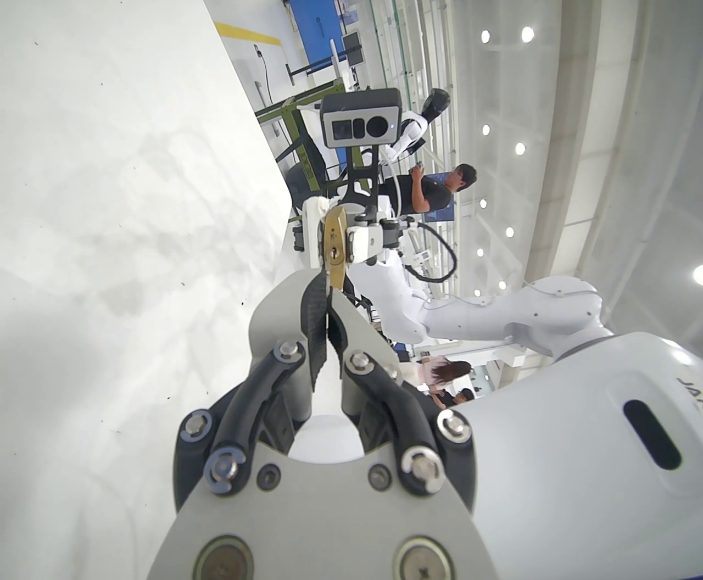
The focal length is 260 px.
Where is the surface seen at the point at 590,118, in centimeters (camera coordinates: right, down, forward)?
(278.3, -189.2, 257.6)

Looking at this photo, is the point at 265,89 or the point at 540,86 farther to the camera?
the point at 540,86

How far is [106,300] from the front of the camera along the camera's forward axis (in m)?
0.171

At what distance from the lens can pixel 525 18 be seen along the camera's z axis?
2900 millimetres

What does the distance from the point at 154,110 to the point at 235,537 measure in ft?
1.135

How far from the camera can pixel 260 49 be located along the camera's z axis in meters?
2.736

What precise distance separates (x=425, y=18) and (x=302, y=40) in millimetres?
2047

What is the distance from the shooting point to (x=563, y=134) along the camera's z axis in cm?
308.2

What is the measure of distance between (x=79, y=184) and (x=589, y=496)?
1.626ft

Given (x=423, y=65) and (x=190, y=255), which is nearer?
(x=190, y=255)

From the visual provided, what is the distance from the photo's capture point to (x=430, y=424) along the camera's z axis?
75 mm

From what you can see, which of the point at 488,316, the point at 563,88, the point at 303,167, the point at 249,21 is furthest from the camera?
the point at 563,88

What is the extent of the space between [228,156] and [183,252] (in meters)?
0.202

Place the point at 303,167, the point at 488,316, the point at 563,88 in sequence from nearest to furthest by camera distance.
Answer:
1. the point at 488,316
2. the point at 303,167
3. the point at 563,88

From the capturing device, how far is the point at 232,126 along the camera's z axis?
0.407 m

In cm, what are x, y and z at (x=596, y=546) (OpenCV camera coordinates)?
(23.8, 22.9, 20.0)

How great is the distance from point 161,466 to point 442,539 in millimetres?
212

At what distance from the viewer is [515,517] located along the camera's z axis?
0.234 metres

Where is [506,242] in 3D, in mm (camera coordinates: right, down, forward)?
(3112, -907, 4618)

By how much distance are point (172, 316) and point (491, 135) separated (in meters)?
5.535

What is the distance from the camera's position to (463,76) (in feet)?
13.627

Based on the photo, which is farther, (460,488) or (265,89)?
(265,89)

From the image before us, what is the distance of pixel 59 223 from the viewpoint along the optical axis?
15.0 centimetres
